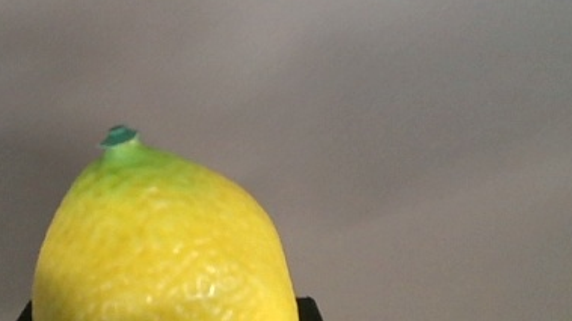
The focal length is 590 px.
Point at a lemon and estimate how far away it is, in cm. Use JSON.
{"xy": [163, 299], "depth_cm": 11.9}
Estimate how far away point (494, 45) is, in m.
0.252
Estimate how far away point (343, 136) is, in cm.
25.6
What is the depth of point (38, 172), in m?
0.247
